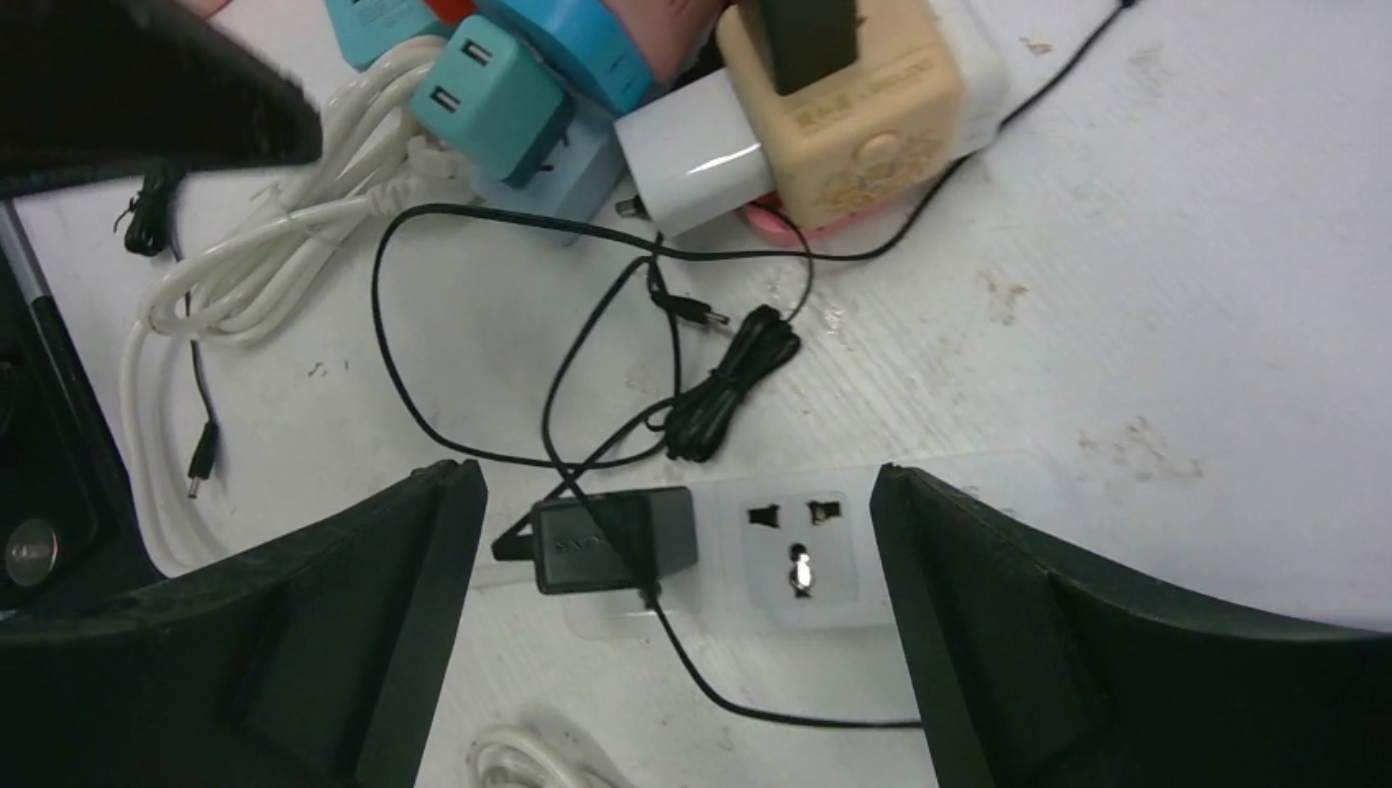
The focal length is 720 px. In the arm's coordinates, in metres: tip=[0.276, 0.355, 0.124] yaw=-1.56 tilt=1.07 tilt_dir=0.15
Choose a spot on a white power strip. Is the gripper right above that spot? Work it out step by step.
White power strip: at (800, 549)
Spot straight below the gripper: (744, 496)
Offset right in the picture: about 0.018 m
Offset up in the picture: about -0.016 m
Picture right, in the arm's axes = (cos(yaw), sin(yaw)) = (cos(-1.56), sin(-1.56)) = (0.011, -1.000)
Picture up, in the arm's axes = (-sin(yaw), cos(yaw)) = (1.000, 0.011)
Move = offset right * picture right + offset up * picture up = 0.018 * (0.011, -1.000) + (-0.016) * (1.000, 0.011) = (-0.016, -0.018) m
New position = tip + move = (0.276, 0.355) + (-0.016, -0.018) = (0.260, 0.337) m
Distance to move = sqrt((-0.016)^2 + (-0.018)^2) = 0.024 m
Lined up (within 0.02 m)? 0.024 >= 0.02, so no
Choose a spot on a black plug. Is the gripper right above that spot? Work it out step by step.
Black plug: at (599, 537)
Spot straight below the gripper: (744, 496)
Offset right in the picture: about -0.031 m
Offset up in the picture: about -0.013 m
Picture right, in the arm's axes = (cos(yaw), sin(yaw)) = (cos(-1.56), sin(-1.56)) = (0.011, -1.000)
Picture up, in the arm's axes = (-sin(yaw), cos(yaw)) = (1.000, 0.011)
Move = offset right * picture right + offset up * picture up = -0.031 * (0.011, -1.000) + (-0.013) * (1.000, 0.011) = (-0.013, 0.031) m
New position = tip + move = (0.276, 0.355) + (-0.013, 0.031) = (0.263, 0.386) m
Distance to move = sqrt((-0.013)^2 + 0.031^2) = 0.034 m
Lined up (within 0.02 m)? 0.034 >= 0.02, so no
